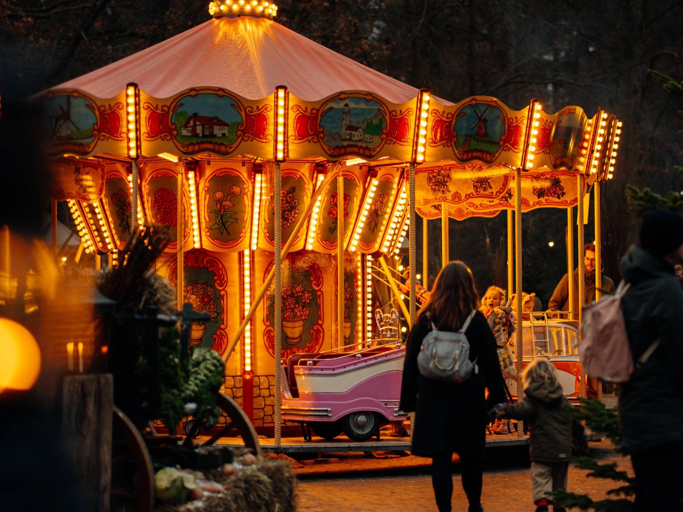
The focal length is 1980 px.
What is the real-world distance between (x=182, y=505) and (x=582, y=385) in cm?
1311

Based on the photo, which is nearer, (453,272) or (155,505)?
(155,505)

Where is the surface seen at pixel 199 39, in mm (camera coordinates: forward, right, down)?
(24612, -1767, -2683)

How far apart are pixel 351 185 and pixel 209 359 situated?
11786 mm

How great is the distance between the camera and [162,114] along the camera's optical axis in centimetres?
2032

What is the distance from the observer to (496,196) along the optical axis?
27356mm

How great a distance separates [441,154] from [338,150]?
5.16ft

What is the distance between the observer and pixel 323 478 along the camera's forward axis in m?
20.5

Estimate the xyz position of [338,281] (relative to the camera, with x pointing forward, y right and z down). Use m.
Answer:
(24.59, -0.04, 0.31)

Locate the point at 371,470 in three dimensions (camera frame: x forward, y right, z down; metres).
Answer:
(21.09, 0.32, 2.28)

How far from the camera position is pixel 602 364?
9.99 meters

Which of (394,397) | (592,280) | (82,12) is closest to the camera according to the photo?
(394,397)

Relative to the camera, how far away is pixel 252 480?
12024mm

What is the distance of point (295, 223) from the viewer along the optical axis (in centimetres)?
2406

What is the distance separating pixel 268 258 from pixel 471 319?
10300 millimetres

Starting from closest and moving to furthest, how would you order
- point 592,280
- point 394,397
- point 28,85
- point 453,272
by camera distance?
point 28,85, point 453,272, point 394,397, point 592,280

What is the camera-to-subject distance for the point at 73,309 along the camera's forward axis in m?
10.6

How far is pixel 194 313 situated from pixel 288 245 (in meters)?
9.37

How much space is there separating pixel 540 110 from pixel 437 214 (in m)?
5.66

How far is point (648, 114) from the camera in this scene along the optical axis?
56.9 m

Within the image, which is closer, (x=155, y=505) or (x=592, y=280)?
(x=155, y=505)

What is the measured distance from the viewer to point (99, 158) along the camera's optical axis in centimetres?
2348
